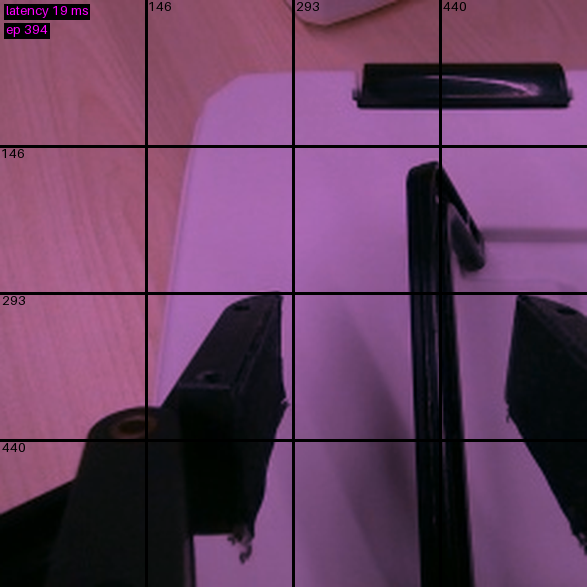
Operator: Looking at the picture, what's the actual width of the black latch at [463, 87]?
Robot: Somewhere near 1.4 centimetres.
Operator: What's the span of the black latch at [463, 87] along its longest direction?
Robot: Somewhere around 6.6 centimetres.
